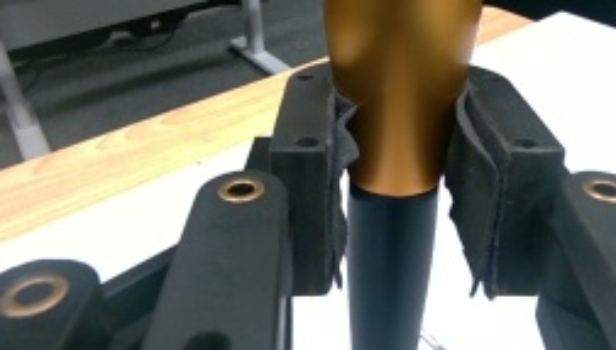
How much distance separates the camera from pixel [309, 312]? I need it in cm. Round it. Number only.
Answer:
24
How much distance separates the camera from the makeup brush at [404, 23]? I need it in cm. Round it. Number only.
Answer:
9
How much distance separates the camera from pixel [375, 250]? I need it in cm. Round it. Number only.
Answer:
11
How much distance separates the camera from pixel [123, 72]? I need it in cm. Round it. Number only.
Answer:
186
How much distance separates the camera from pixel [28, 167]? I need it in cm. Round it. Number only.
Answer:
36
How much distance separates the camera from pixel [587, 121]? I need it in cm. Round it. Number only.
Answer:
36
